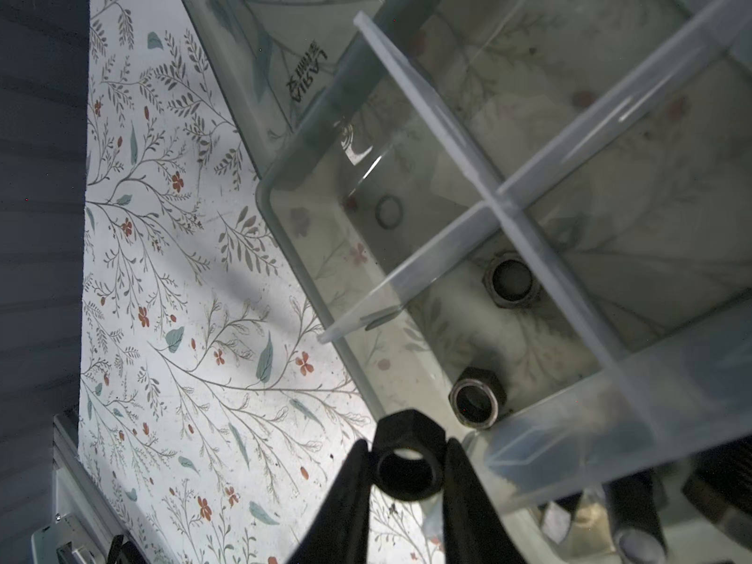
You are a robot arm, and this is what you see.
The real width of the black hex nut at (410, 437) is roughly 2 cm.
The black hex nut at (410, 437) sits 9 cm from the camera.
